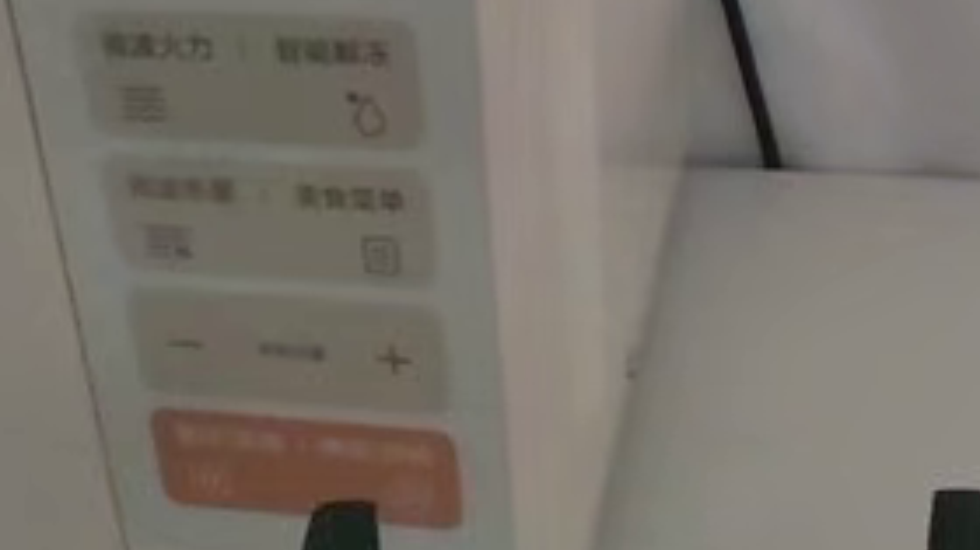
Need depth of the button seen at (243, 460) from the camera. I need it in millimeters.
257 mm
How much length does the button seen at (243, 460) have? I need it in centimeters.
5.9 cm
